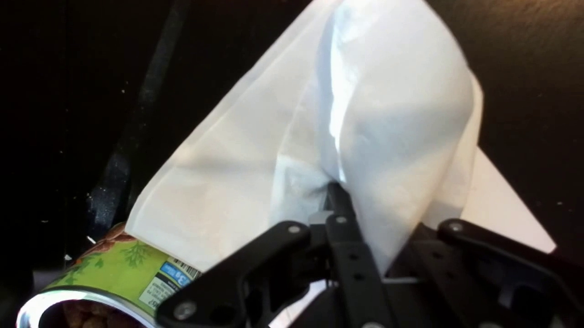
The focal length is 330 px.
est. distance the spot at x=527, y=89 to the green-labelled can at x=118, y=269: 20.9cm
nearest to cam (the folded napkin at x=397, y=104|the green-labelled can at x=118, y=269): The folded napkin
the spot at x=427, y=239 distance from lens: 10.7cm
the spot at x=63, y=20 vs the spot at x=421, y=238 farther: The spot at x=63, y=20
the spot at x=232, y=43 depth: 16.0cm
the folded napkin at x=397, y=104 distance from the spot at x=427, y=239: 5.7cm
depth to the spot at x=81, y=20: 16.7cm
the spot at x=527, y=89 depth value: 14.7cm
